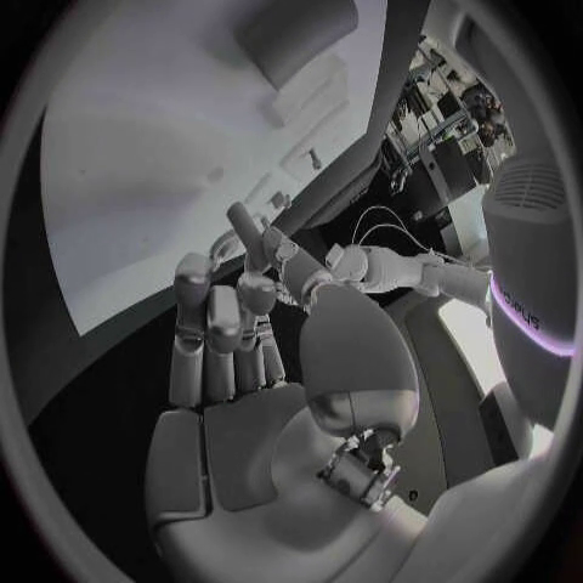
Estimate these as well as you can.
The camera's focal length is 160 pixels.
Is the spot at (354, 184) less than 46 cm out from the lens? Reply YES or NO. NO
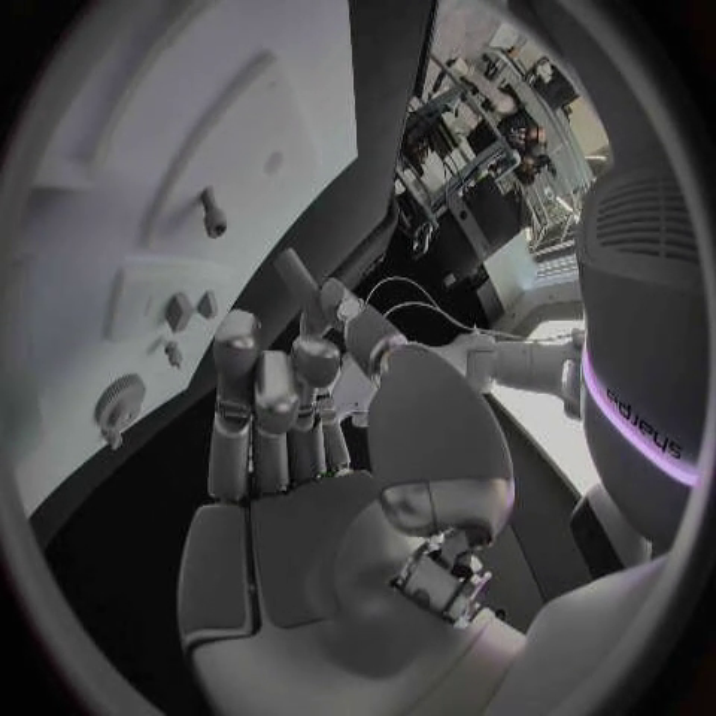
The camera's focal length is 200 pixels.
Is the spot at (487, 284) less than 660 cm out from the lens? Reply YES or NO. YES
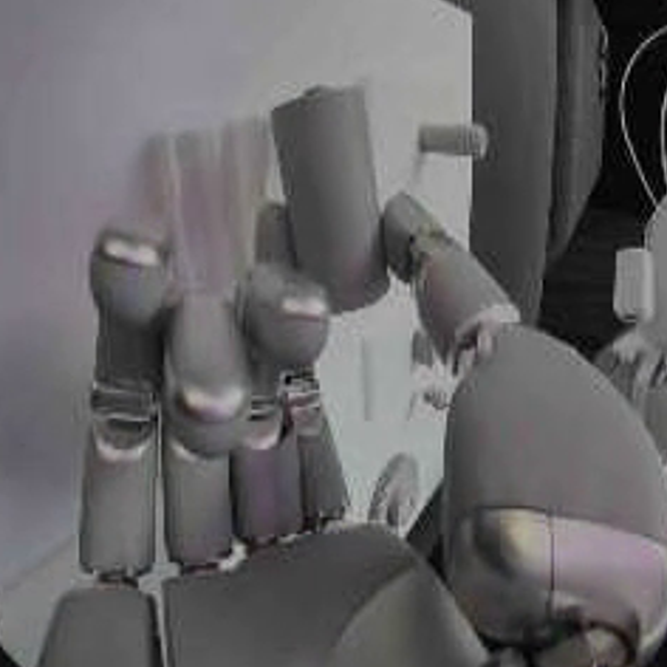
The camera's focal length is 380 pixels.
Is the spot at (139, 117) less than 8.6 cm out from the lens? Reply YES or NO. NO
